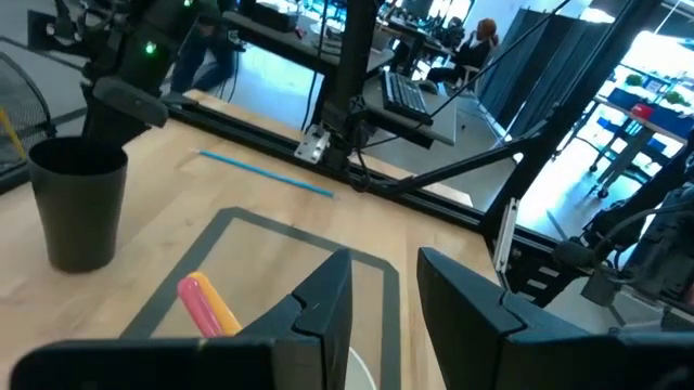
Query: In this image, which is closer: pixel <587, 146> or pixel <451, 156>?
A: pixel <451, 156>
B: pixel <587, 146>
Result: A
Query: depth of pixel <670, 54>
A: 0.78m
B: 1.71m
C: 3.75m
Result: C
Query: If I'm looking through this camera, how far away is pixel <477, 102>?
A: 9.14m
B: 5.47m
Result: B
